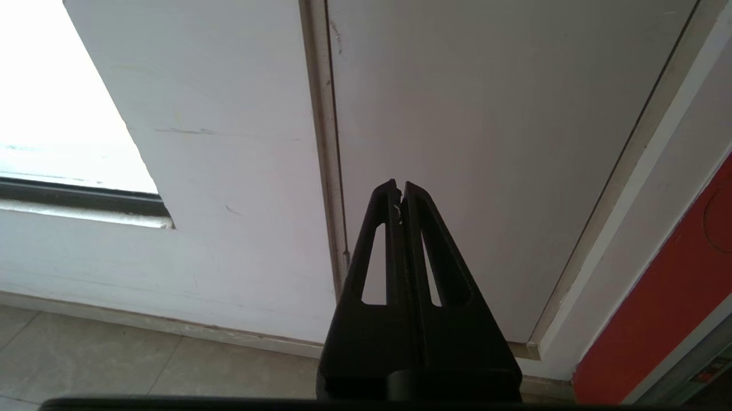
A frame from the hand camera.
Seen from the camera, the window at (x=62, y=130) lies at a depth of 89.0 cm.
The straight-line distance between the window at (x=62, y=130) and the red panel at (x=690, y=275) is 131.8 cm.
